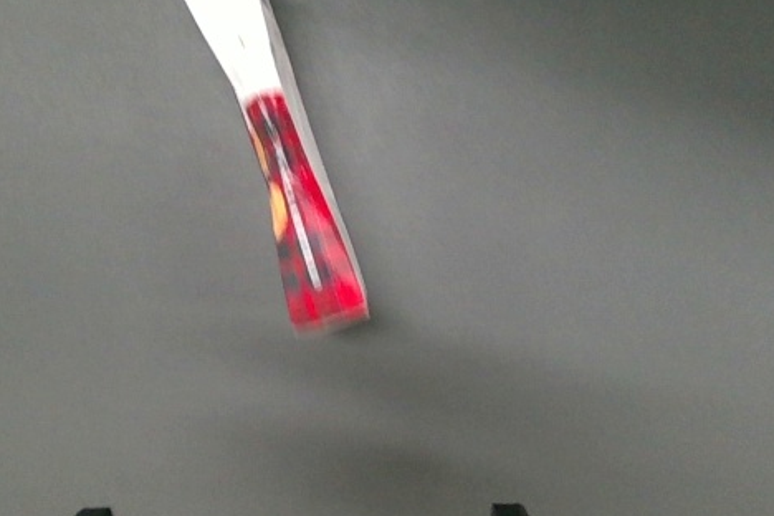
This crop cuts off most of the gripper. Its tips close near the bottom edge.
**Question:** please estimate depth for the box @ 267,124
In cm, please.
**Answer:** 32.2 centimetres

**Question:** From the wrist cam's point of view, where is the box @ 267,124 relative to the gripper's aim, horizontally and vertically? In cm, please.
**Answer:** 2.6 centimetres left, 11.5 centimetres up

